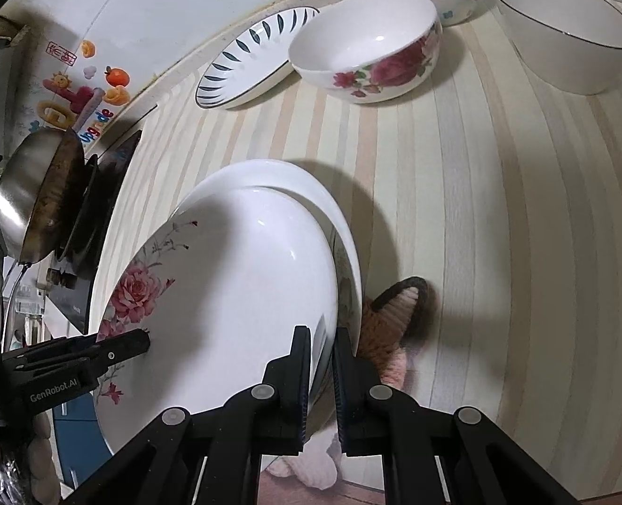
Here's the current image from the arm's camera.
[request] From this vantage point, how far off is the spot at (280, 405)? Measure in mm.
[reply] 74
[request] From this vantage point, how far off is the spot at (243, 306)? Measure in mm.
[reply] 178
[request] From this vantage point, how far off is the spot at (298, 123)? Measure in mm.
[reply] 242
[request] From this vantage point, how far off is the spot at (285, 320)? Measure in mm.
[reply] 156
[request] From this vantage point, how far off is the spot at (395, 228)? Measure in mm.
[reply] 173
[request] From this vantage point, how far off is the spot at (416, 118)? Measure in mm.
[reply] 184
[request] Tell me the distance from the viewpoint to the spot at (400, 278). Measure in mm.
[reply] 164
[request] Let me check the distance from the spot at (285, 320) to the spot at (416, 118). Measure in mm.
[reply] 164
